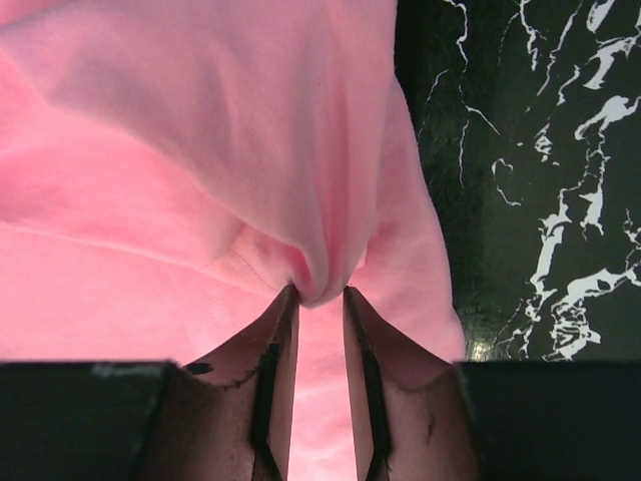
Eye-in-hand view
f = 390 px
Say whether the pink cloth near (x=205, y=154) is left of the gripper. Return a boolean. true
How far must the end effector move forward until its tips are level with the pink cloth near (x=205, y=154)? 0.026 meters
